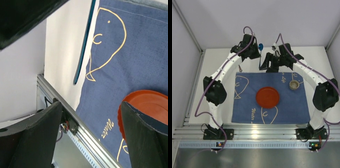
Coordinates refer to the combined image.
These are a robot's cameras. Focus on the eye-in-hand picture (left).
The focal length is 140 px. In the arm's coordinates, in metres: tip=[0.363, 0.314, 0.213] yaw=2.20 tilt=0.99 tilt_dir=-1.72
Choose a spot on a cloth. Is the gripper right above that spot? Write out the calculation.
Cloth: pixel (150, 52)
Where the gripper would land: (160, 80)
Offset right in the picture ≈ -0.027 m
Offset up in the picture ≈ 0.054 m
Picture right, in the arm's axes = (cos(yaw), sin(yaw)) = (cos(2.20), sin(2.20)) = (-0.589, 0.808)
Picture up, in the arm's axes = (-sin(yaw), cos(yaw)) = (-0.808, -0.589)
Move = offset right × picture right + offset up × picture up = -0.027 × (-0.589, 0.808) + 0.054 × (-0.808, -0.589) = (-0.028, -0.054) m
Target = tip + move = (0.363, 0.314) + (-0.028, -0.054) = (0.335, 0.260) m
Length of the move = √((-0.028)² + (-0.054)²) = 0.061 m
Lined up (within 0.02 m)? 0.061 ≥ 0.02, so no
